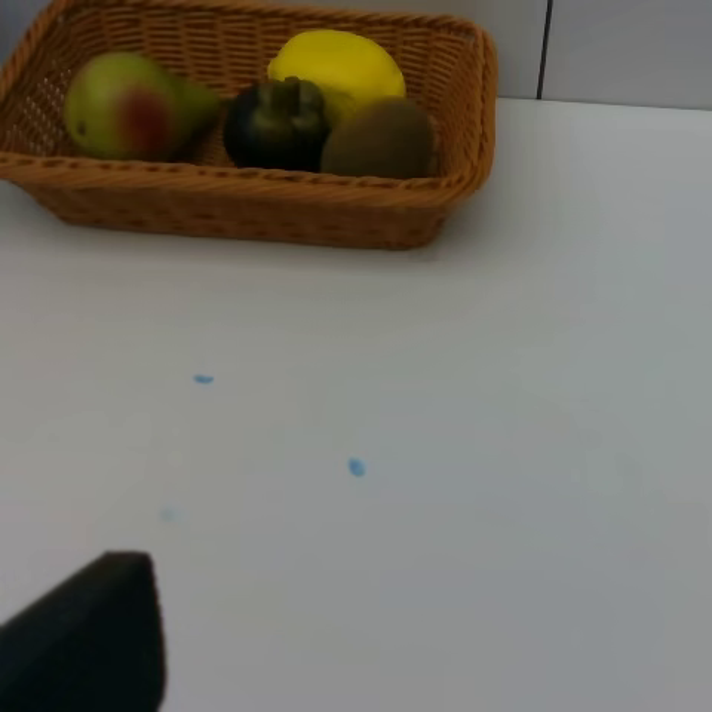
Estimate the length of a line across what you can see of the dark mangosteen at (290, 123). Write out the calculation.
Actual size ≈ 6.4 cm
Edges: (226, 119), (330, 126)
Size in the image = √((330 - 226)² + (126 - 119)²) = 104 px
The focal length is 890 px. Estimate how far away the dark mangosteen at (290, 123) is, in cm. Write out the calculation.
Distance from the camera = focal length · actual size / size in the image = 890 · 6.4 / 104 = 54.8 cm
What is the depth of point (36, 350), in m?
0.517
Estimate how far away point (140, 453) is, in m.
0.472
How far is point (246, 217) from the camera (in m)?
0.556
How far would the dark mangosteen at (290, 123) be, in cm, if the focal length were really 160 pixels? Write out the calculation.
Distance from the camera = focal length · actual size / size in the image = 160 · 6.4 / 104 = 9.8 cm
